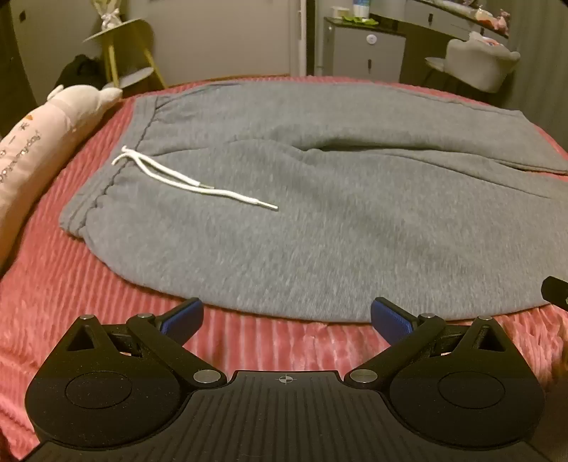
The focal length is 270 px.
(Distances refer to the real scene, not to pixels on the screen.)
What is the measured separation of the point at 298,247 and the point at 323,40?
160.1 cm

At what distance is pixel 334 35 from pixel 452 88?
81.0 cm

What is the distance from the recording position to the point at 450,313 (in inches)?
7.66

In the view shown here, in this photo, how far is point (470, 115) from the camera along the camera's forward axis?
45.1 cm

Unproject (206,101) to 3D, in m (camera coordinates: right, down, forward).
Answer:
(-0.147, -0.254, 0.450)

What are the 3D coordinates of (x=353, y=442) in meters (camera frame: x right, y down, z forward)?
(0.014, 0.042, 0.041)

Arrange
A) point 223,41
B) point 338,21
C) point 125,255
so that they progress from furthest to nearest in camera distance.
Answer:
point 223,41 → point 338,21 → point 125,255

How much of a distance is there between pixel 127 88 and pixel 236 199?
5.701 ft

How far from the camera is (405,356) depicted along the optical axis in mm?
70

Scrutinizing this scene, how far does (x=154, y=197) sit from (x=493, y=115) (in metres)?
0.76

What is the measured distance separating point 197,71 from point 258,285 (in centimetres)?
196.3

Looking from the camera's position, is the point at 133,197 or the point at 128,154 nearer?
the point at 133,197

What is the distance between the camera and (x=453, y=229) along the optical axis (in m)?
0.23

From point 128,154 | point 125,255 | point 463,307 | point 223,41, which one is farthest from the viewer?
point 223,41

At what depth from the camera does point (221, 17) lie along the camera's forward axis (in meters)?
1.32

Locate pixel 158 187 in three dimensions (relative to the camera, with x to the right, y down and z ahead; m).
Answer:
(-0.141, -0.055, 0.277)

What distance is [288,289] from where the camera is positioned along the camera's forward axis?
0.21 metres

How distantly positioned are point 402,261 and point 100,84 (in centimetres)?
197.7

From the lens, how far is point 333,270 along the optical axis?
0.22m

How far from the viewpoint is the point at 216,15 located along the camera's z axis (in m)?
1.30

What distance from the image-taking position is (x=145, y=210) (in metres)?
0.26

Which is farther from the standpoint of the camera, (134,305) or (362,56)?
(362,56)

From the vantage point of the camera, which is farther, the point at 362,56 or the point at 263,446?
the point at 362,56
